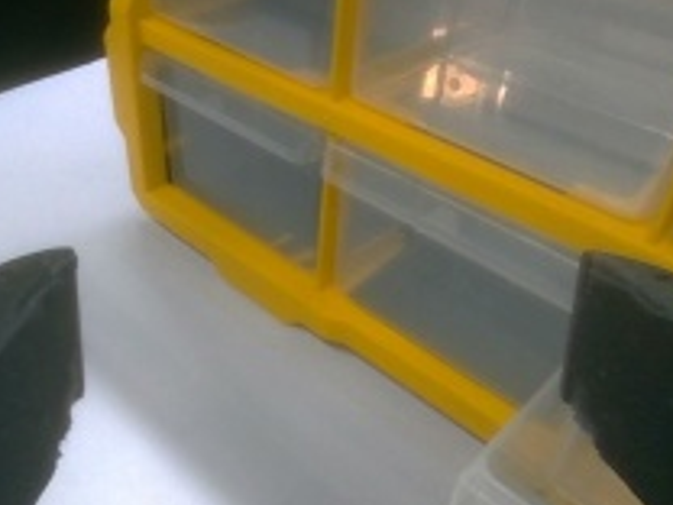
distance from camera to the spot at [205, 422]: 292 mm
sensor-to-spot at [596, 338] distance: 97 mm
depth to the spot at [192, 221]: 362 mm
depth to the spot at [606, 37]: 203 mm
